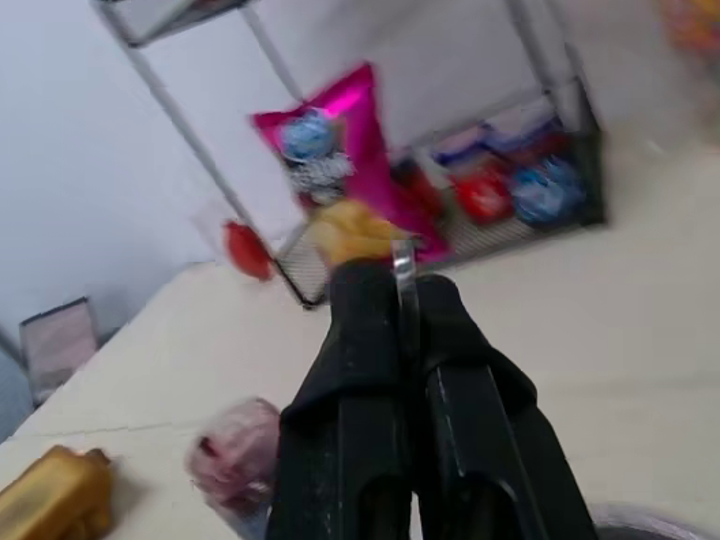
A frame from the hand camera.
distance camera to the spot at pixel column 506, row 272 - 435 mm
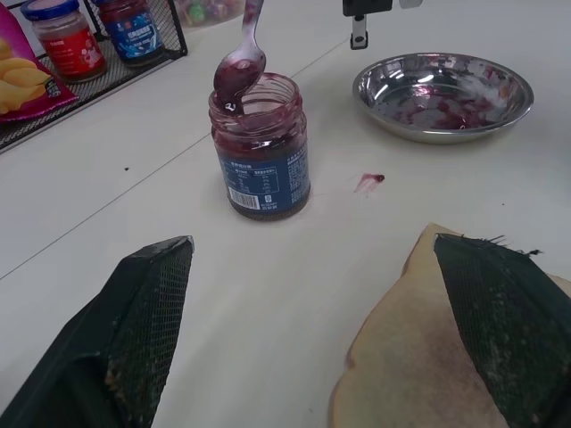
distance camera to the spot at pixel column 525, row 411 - 66 mm
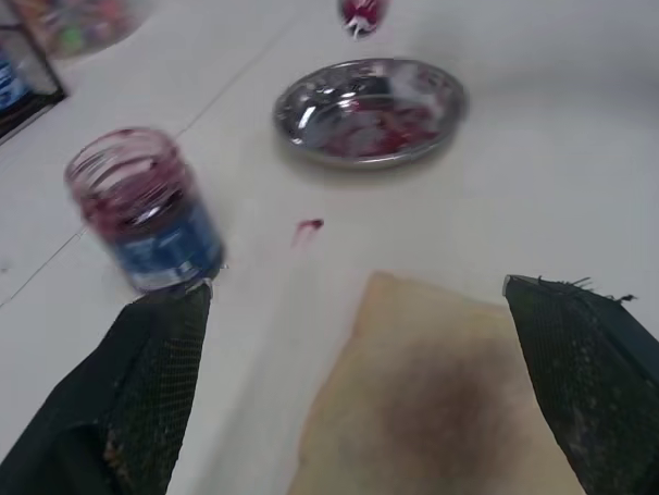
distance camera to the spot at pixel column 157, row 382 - 69 mm
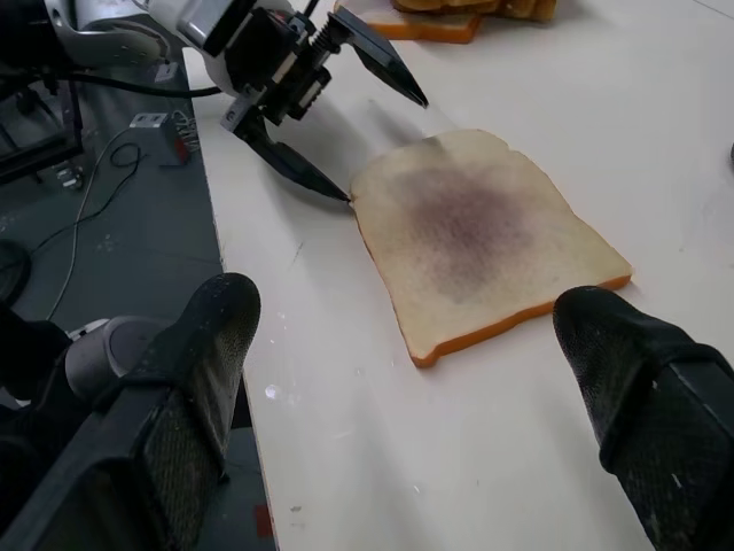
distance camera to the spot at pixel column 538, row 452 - 176 mm
